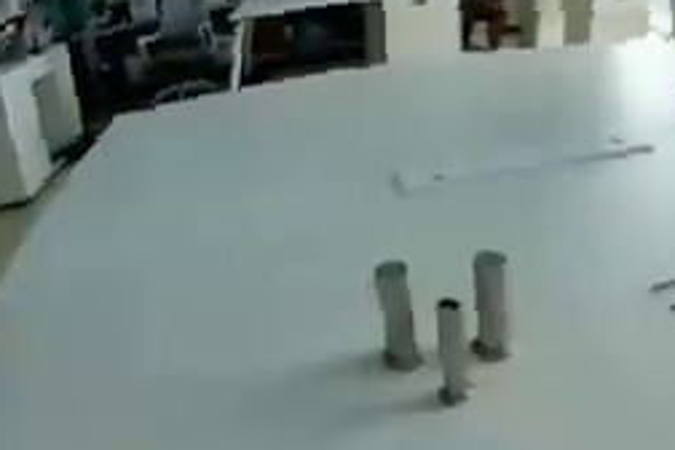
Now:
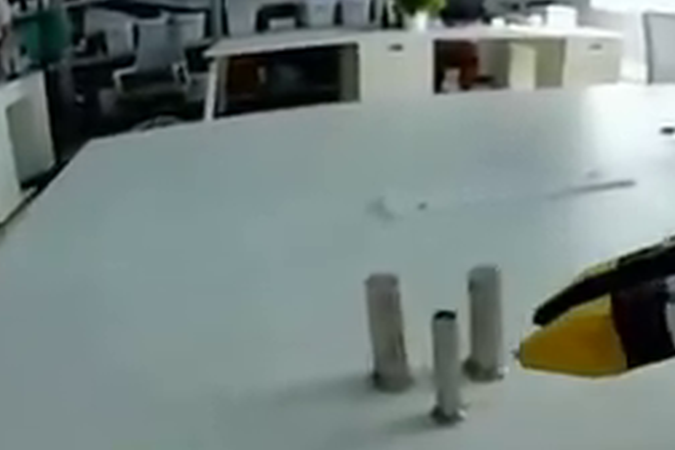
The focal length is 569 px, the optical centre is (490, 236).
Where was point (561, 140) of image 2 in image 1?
[581, 104]
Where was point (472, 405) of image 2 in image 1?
[480, 384]
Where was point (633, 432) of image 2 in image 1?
[635, 415]
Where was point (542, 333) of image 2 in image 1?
moved
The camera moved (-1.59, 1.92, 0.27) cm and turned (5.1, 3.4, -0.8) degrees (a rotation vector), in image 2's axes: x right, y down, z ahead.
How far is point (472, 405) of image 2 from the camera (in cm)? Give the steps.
Same point in image 1: (480, 384)
Lens distortion: small
Corrected for the turn = (480, 384) rotated by (-5.1, -3.4, 0.8) degrees = (443, 440)
Disparity in y = 440 − 405 = 35 px
Pixels from centre = 440 − 236 = 204 px
Depth = (focal length × move down − pixels from centre × move ahead) ÷ disparity = (569 × 1.92 − 204 × 0.27) ÷ 35 = (1092.48 − 55.08) ÷ 35 = 1037.4 ÷ 35 = 29.6 cm
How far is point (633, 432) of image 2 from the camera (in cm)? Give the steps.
Same point in image 1: (635, 415)
Lens distortion: too large to triangulate
Depth by eye ≈ 28.0 cm
